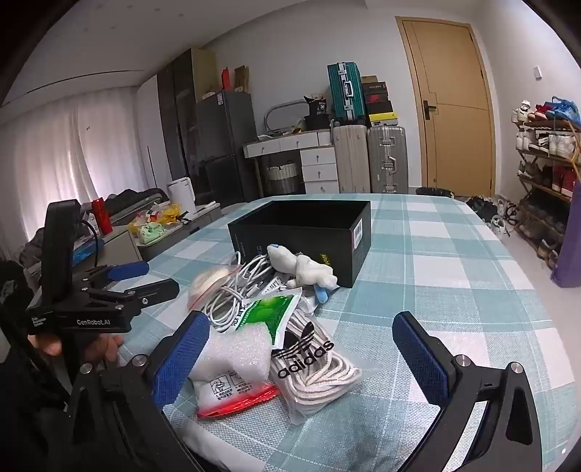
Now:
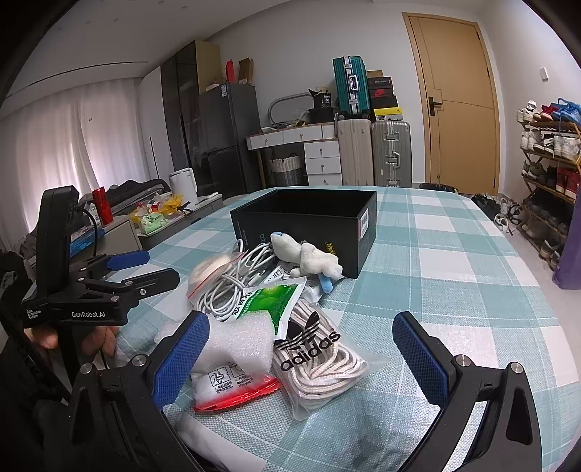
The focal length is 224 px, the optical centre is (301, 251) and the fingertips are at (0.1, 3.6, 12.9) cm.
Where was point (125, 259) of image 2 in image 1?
[125, 269]
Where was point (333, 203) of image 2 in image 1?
[327, 214]
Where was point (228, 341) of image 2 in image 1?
[228, 351]
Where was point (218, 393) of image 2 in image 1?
[219, 400]
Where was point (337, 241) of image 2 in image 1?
[332, 253]
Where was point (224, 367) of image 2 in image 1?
[225, 375]
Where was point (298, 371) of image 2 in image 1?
[294, 378]
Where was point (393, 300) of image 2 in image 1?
[388, 308]
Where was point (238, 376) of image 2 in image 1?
[238, 384]
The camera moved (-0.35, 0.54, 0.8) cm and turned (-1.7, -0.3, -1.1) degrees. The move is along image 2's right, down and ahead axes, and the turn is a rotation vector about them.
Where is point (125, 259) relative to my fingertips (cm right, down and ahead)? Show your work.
In image 1: (125, 269)
Lens distortion: too large to triangulate
Estimated depth ~ 20.2 cm
Right of the camera ~ -20.7 cm
Down from the camera ~ 0.9 cm
From the fingertips = (right, down, depth) - fingertips = (-20.7, 0.9, 20.2) - (0.1, 3.6, 12.9) = (-20.8, -2.7, 7.3) cm
Between the fingers? no
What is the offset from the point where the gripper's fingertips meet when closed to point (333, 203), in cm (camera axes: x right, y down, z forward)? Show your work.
In image 1: (327, 214)
Lens distortion: small
With the camera's turn undone = (327, 214) rotated by (1.7, 0.3, 1.1) degrees = (329, 208)
Disparity in y = 208 - 203 = 5 px, too small to triangulate
Estimated depth ~ 34.1 cm
Right of the camera ~ 5.0 cm
Down from the camera ~ -7.5 cm
From the fingertips = (right, down, depth) - fingertips = (5.0, -7.5, 34.1) - (0.1, 3.6, 12.9) = (4.9, -11.1, 21.2) cm
Between the fingers? no
